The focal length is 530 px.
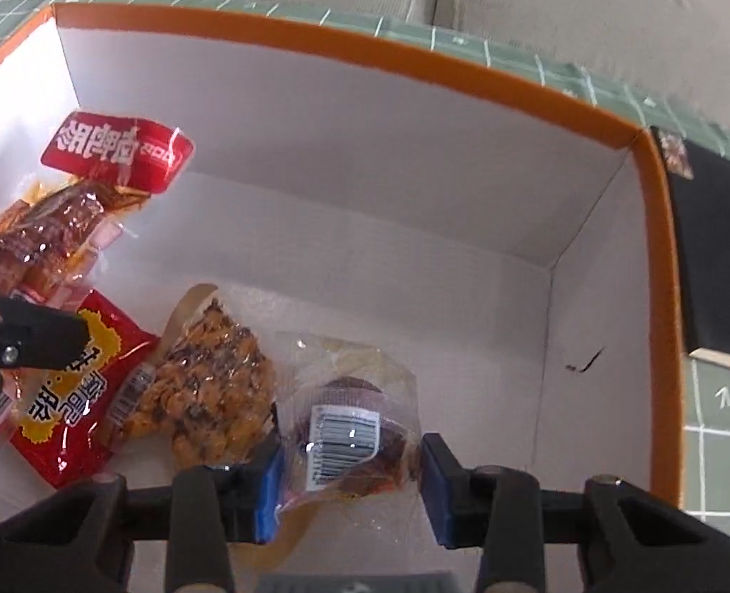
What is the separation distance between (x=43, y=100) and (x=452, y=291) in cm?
24.1

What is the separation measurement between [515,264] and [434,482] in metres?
0.197

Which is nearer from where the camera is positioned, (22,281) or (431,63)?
(22,281)

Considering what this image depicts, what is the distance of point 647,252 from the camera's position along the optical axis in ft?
0.574

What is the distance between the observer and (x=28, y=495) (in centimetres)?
19.5

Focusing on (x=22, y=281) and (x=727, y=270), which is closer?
(x=22, y=281)

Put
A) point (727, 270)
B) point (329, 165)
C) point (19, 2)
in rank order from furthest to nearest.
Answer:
point (19, 2) > point (727, 270) > point (329, 165)

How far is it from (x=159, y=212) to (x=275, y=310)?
9.2cm

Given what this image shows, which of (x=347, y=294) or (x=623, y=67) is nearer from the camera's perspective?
(x=347, y=294)

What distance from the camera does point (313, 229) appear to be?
281 mm

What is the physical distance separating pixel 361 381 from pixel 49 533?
84mm

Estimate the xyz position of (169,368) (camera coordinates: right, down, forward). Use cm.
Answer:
(-8.3, 3.0, 21.3)

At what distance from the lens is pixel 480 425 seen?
0.793ft

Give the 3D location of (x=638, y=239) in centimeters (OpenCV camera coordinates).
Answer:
(10.5, -2.3, 18.4)

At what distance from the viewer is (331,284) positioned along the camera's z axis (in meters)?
0.267

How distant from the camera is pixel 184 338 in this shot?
0.733ft

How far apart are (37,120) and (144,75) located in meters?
0.064

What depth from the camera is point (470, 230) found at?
27.8 cm

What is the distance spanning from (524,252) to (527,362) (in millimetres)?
61

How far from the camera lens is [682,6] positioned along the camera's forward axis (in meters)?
0.530

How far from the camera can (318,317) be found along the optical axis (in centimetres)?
25.8

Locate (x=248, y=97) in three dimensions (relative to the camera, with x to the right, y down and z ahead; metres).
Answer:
(-0.055, -0.094, 0.233)

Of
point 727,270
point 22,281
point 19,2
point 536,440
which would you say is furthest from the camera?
point 19,2
